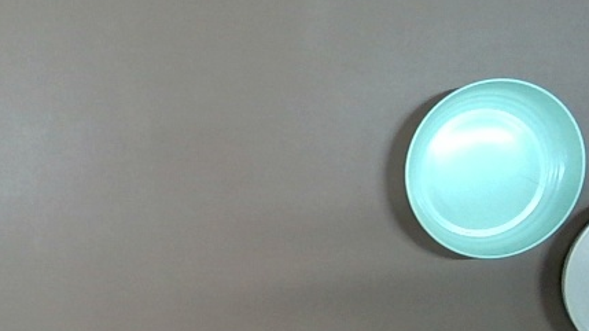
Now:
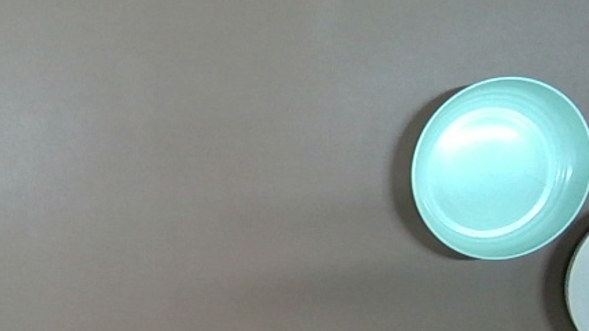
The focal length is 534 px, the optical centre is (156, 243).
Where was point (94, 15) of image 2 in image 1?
[91, 28]
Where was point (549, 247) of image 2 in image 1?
[545, 245]
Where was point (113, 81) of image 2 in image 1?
[111, 91]
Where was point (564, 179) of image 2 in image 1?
[557, 177]
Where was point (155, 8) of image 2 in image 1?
[151, 20]
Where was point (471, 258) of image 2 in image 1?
[467, 258]
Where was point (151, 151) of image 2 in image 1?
[150, 158]
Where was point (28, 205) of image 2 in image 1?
[30, 213]
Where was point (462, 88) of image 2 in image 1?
[452, 91]
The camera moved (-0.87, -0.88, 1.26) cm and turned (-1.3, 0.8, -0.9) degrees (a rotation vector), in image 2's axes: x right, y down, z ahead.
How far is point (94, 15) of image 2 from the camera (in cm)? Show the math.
Same point in image 1: (91, 28)
Lens distortion: small
Without the rotation = (91, 28) rotated by (1.3, -0.8, 0.9) degrees = (86, 12)
Shift in x = 86 - 94 = -8 px, too small to triangulate
Depth ≈ 58.2 cm
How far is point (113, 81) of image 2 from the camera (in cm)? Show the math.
Same point in image 1: (111, 91)
Lens distortion: small
Without the rotation = (111, 91) rotated by (1.3, -0.8, 0.9) degrees = (106, 77)
Shift in x = 106 - 113 = -7 px, too small to triangulate
Depth ≈ 59.1 cm
